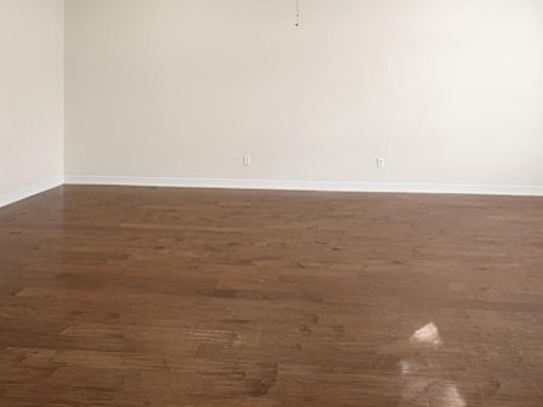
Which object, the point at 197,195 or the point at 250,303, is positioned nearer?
the point at 250,303

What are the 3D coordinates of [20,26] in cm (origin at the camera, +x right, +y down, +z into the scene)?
(-306, -216, 669)

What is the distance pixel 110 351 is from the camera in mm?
2709

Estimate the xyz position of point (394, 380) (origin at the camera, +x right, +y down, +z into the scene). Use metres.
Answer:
(0.53, 0.76, 2.42)

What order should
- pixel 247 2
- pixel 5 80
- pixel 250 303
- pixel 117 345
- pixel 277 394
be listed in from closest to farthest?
pixel 277 394 < pixel 117 345 < pixel 250 303 < pixel 5 80 < pixel 247 2

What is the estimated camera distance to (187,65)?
7.77m

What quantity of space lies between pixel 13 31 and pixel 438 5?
5376 millimetres

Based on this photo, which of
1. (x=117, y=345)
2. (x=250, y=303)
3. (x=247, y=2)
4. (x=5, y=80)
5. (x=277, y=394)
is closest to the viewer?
(x=277, y=394)

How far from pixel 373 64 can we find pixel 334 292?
469cm

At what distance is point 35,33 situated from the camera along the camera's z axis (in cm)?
706

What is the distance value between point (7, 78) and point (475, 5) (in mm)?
5946

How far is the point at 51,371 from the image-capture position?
2505 millimetres

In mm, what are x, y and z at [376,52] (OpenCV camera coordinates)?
(1431, -2062, 7410)

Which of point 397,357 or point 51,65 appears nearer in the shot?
point 397,357

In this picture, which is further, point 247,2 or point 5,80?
point 247,2

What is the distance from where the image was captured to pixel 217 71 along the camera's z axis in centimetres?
773

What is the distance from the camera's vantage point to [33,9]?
6.98 m

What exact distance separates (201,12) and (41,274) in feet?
16.2

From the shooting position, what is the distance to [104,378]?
8.00 feet

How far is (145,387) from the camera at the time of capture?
237 centimetres

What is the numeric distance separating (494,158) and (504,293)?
14.1 ft

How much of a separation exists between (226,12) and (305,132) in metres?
2.01

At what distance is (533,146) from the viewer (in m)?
7.24
